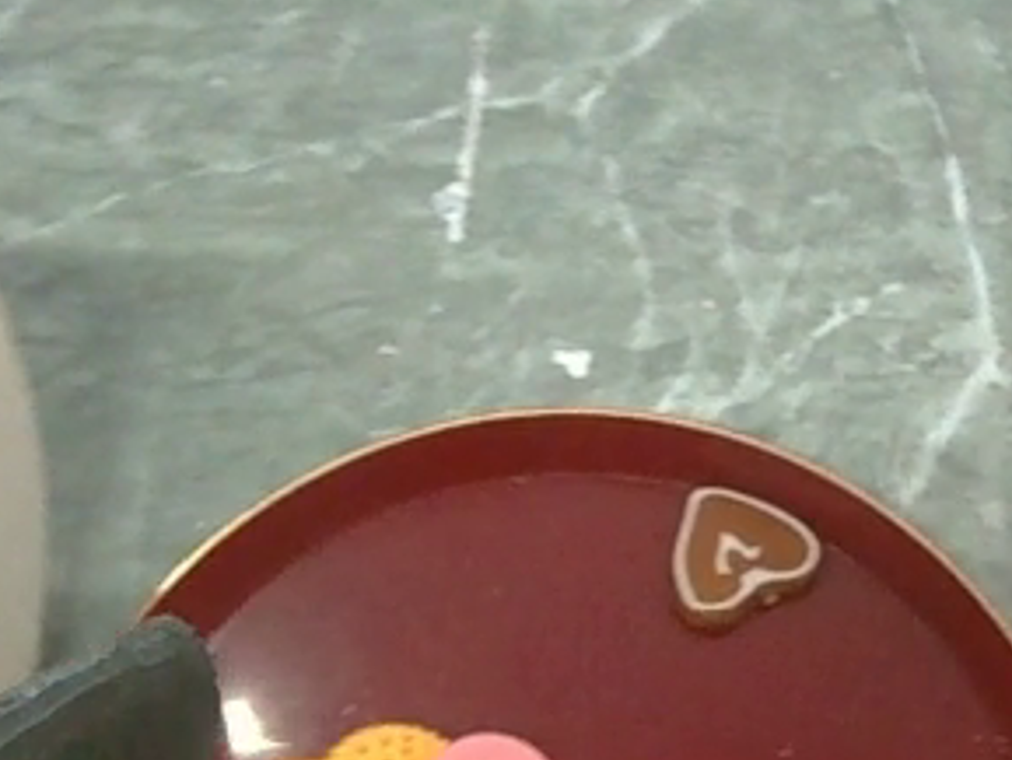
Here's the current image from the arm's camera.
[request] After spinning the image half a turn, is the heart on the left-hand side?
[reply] yes
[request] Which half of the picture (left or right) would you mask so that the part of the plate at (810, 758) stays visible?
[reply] left
